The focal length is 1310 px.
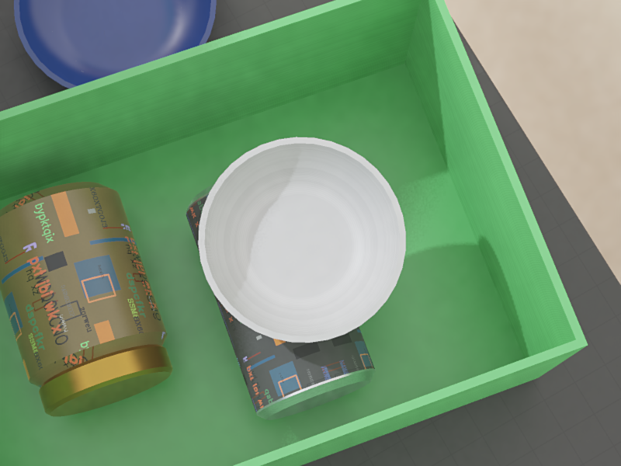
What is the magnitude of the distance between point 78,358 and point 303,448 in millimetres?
128

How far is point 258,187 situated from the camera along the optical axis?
2.164 feet

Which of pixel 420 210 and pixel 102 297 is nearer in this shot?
pixel 102 297

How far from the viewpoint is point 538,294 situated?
2.119 feet

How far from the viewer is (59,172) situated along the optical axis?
727mm

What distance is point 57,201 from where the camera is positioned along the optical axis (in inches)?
26.04

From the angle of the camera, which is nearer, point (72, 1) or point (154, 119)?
point (154, 119)

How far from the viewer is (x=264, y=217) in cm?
66.3

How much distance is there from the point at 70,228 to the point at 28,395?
0.360 ft

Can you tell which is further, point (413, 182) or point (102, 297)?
point (413, 182)

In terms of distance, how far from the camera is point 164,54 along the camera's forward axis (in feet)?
2.48

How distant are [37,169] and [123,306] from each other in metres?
0.10

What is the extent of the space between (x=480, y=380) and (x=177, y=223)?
21.7 cm

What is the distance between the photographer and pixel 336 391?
671mm

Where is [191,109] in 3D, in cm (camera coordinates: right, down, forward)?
(-6.4, -6.7, 70.6)

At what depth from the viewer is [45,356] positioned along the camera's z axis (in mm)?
650

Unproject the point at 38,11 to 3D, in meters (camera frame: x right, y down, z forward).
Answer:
(-0.157, -0.128, 0.755)
